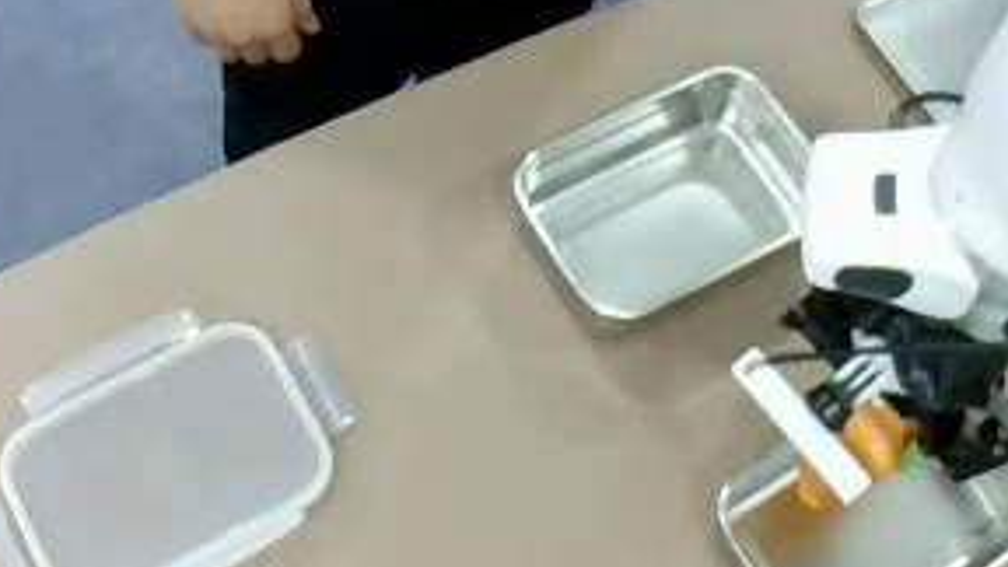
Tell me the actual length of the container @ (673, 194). About 18.0 centimeters.
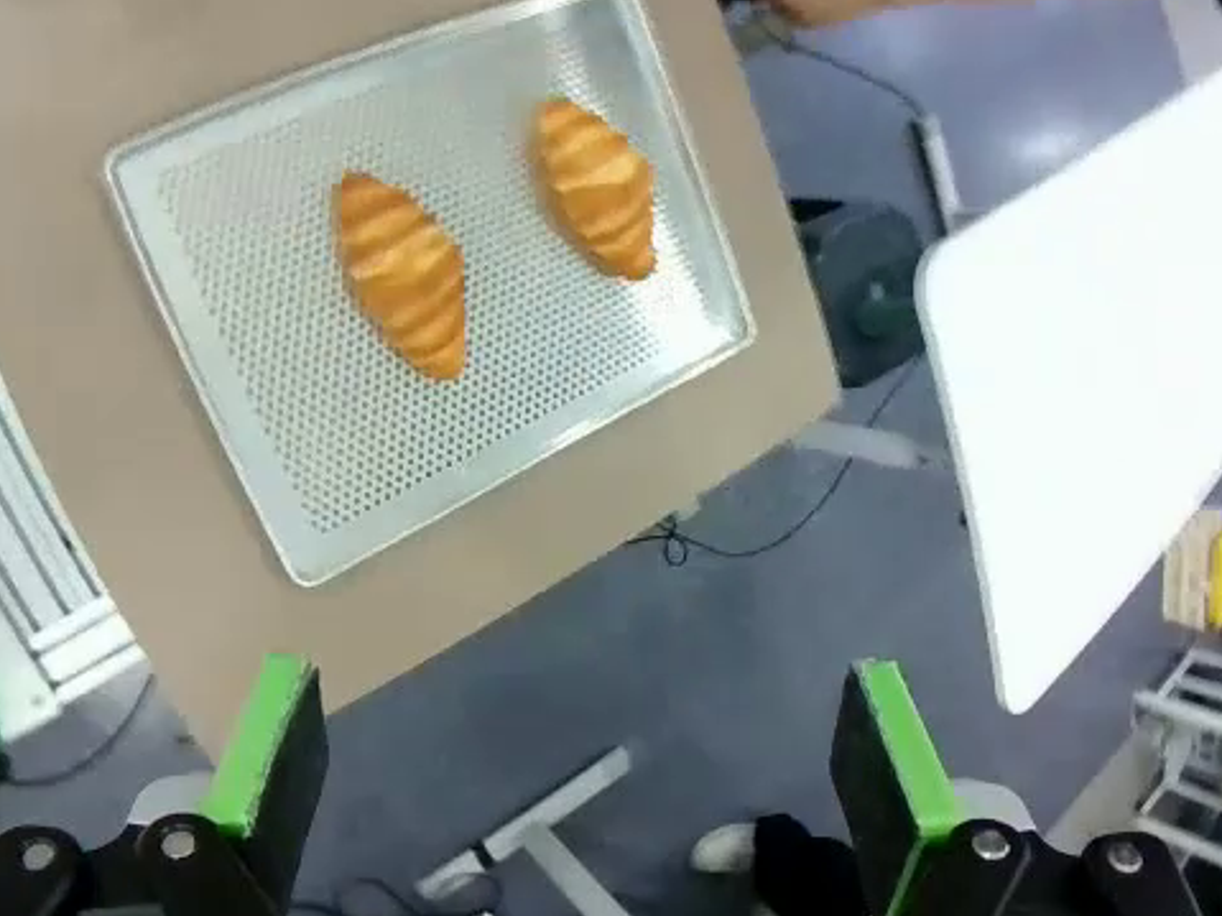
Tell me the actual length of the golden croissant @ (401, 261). About 13.3 centimeters.
